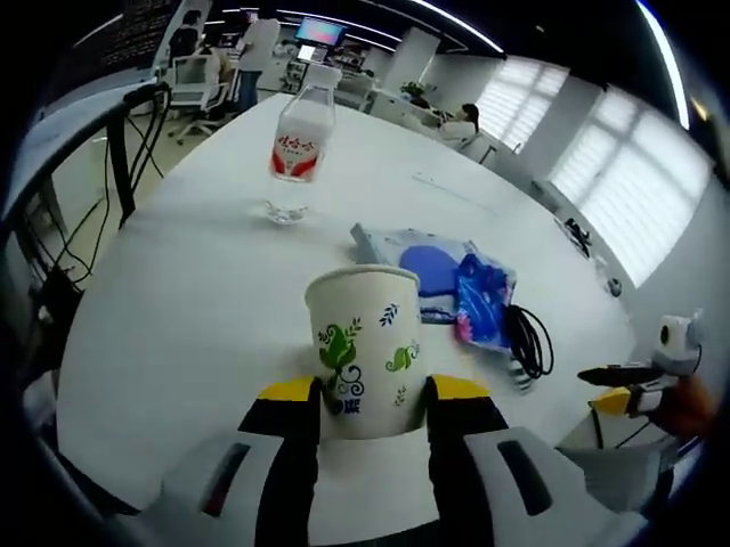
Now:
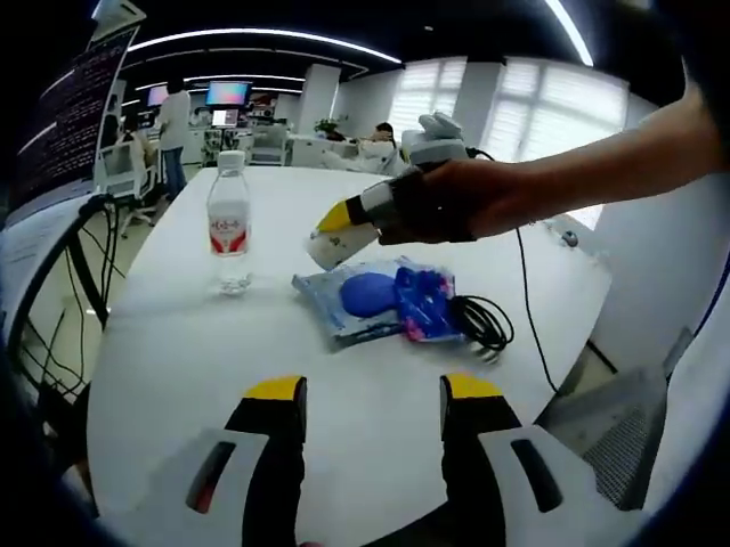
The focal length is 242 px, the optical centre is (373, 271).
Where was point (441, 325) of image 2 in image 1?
[492, 331]
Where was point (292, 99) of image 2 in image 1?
[384, 56]
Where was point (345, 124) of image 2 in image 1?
[431, 95]
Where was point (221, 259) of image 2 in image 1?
[278, 181]
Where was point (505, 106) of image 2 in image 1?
[595, 132]
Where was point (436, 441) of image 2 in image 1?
hidden
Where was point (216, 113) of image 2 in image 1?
[303, 47]
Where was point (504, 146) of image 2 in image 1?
[582, 170]
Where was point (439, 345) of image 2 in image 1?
[482, 352]
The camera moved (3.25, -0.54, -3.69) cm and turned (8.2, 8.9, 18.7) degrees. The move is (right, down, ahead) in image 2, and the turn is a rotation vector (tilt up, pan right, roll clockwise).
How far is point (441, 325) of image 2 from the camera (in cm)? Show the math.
Same point in image 1: (492, 331)
Lens distortion: too large to triangulate
Depth by eye ≈ 30.2 cm
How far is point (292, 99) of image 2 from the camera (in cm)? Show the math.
Same point in image 1: (384, 56)
Lens distortion: too large to triangulate
Depth by eye ≈ 510.9 cm
